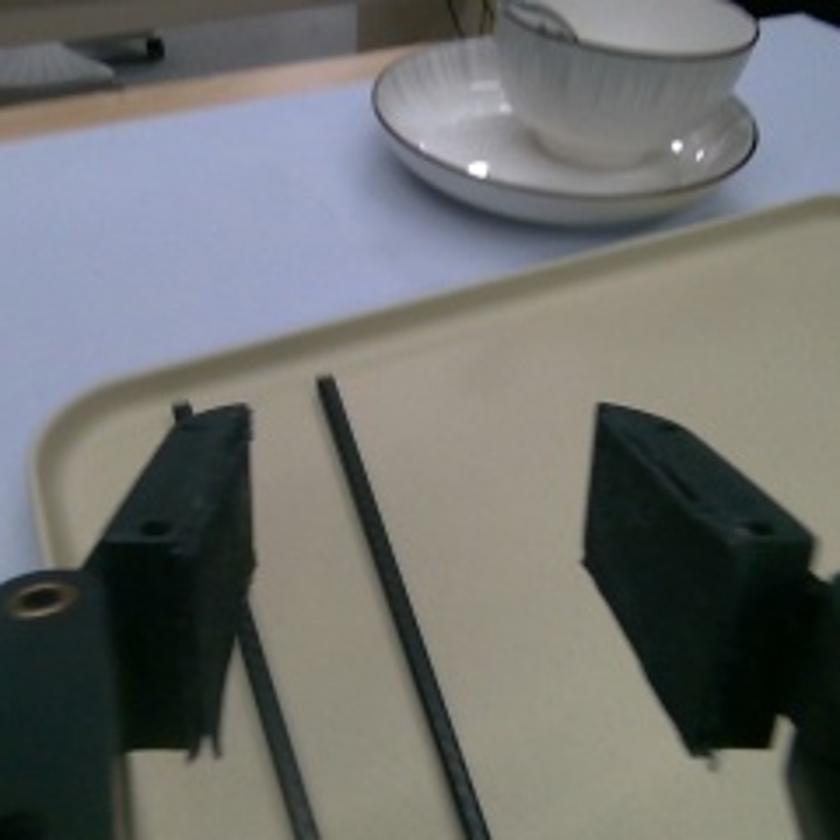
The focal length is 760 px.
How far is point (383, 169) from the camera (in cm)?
37.7
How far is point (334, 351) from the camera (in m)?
0.268
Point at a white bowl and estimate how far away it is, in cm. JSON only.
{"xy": [624, 68], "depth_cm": 30.2}
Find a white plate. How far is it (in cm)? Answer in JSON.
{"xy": [463, 145], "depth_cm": 38.1}
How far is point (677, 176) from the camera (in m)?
0.355
